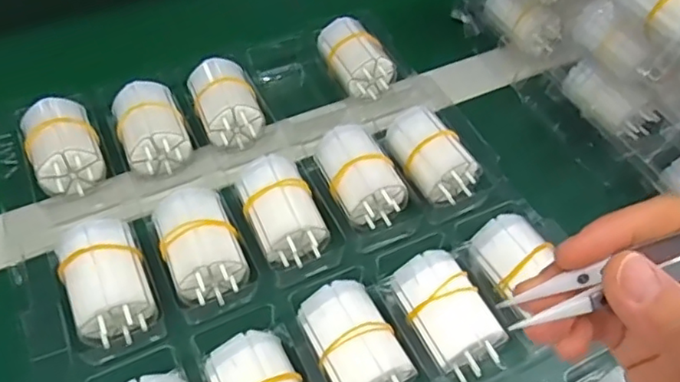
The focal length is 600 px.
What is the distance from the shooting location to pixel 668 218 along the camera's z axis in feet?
0.636

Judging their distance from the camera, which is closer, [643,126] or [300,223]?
[300,223]

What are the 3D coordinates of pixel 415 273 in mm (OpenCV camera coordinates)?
(40, 43, 315)

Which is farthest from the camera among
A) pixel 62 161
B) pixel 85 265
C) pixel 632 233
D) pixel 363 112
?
pixel 363 112

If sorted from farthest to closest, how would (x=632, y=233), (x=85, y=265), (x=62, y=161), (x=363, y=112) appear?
(x=363, y=112) → (x=62, y=161) → (x=85, y=265) → (x=632, y=233)

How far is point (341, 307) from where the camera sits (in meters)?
0.301

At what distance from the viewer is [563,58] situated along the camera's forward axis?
0.422 meters

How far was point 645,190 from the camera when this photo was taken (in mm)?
387

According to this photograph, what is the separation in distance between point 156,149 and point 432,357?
0.666 ft

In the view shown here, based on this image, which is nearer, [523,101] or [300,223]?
[300,223]

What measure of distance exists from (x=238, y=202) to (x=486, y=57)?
0.242 metres

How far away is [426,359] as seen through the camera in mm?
298

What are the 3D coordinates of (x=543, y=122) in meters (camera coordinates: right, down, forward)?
(0.147, -0.050, 0.431)

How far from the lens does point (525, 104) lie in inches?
17.40

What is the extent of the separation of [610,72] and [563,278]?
0.247 meters

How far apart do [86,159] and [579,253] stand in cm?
28.3

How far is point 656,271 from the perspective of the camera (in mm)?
177

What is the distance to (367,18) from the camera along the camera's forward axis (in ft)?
6.395

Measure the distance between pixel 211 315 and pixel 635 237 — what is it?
0.715ft

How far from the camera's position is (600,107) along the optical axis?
40.9 centimetres

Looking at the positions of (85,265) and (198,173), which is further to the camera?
(198,173)

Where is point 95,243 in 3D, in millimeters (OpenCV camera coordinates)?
(-128, 27, 313)

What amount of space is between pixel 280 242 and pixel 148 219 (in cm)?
7.7
